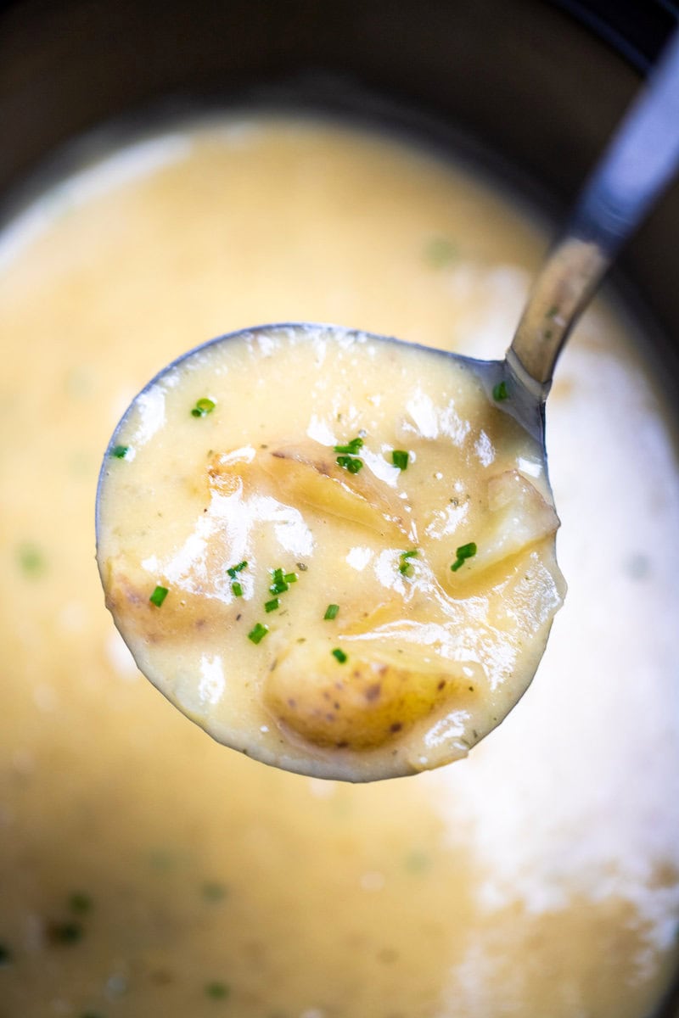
Measure longest side of the sliced potato @ (352,696). [mm] Roughly is fine.
about 36 mm

